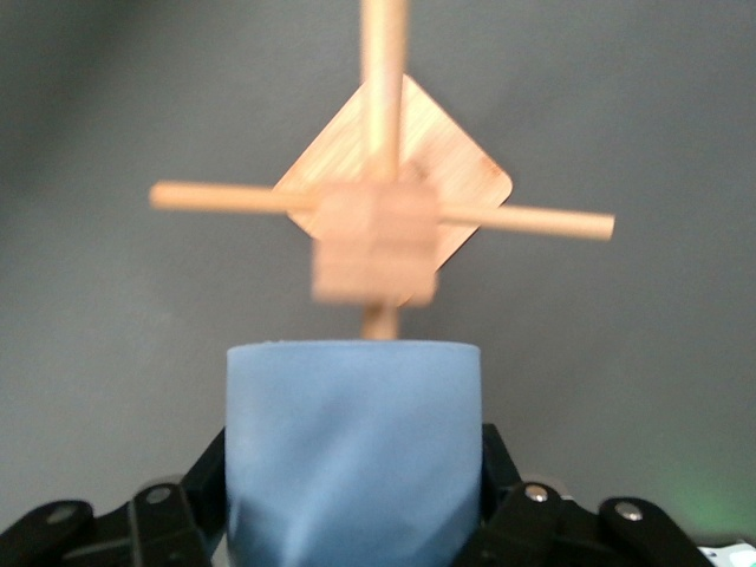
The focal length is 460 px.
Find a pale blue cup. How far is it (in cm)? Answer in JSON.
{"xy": [352, 436], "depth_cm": 9.9}
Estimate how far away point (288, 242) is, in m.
0.44
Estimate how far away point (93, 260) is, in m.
0.45
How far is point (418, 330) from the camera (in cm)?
45.6
